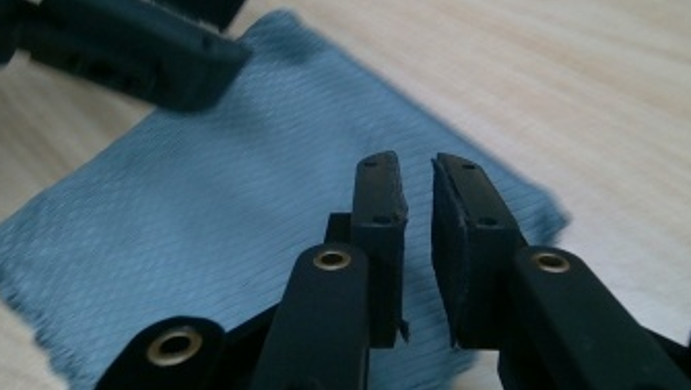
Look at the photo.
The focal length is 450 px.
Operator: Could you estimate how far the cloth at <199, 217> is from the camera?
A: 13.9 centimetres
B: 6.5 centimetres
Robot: A
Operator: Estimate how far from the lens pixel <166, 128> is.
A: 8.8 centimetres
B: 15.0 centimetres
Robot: B
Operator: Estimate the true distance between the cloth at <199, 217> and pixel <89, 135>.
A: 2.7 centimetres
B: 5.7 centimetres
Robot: B
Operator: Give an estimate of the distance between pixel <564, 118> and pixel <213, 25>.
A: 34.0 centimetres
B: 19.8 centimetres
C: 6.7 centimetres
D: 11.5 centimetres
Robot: D
